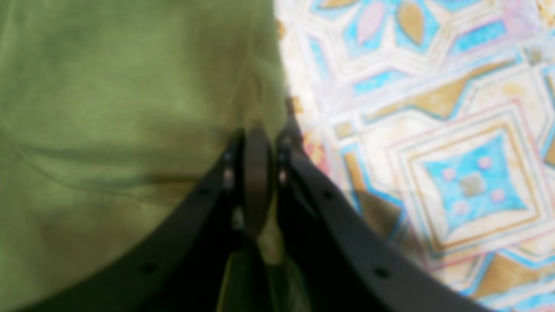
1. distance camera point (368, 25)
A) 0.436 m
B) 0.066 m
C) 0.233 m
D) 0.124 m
D
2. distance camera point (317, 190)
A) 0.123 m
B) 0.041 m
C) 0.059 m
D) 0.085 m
D
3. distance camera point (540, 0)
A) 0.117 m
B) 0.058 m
A
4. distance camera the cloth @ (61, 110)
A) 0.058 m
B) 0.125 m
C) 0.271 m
B
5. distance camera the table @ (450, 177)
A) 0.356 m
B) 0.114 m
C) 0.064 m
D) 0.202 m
B
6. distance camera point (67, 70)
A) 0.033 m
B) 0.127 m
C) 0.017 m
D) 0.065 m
B
